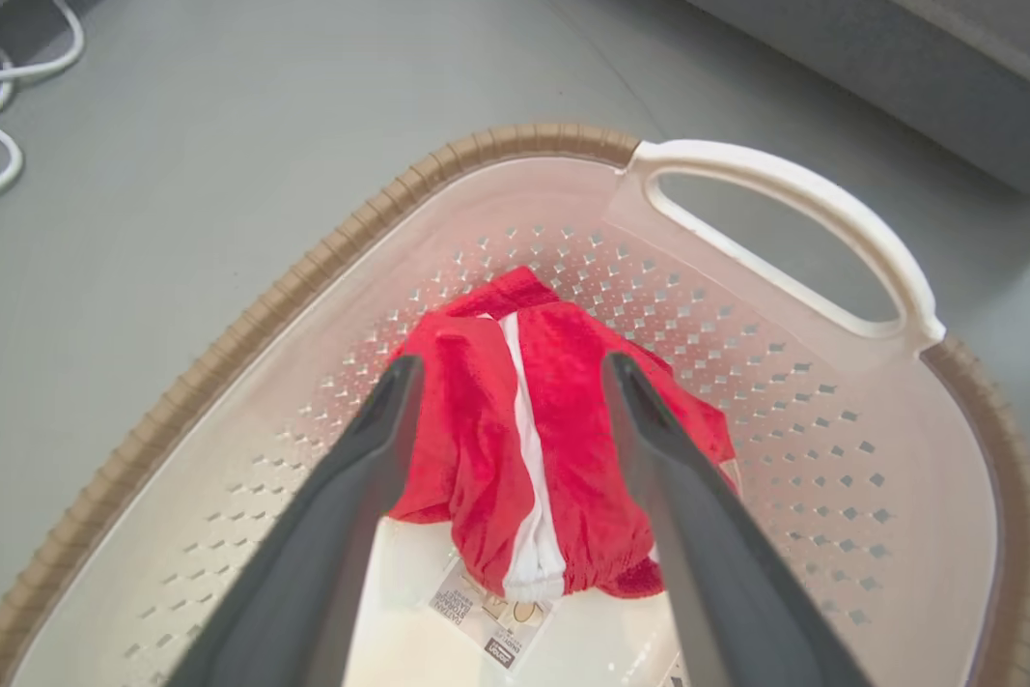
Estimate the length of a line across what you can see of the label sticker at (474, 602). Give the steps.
Real size ≈ 5.8 cm
Endpoints: (442, 582), (535, 639)
Size in the image = √((535 - 442)² + (639 - 582)²) = 109 px
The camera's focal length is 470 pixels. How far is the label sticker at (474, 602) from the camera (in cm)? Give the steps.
Distance = focal length · real size / size in the image = 470 · 5.8 / 109 = 25.0 cm
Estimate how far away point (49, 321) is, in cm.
30.6
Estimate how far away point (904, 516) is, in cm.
16.3
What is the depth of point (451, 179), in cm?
16.7
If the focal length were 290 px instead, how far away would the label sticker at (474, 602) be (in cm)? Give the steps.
Distance = focal length · real size / size in the image = 290 · 5.8 / 109 = 15.4 cm
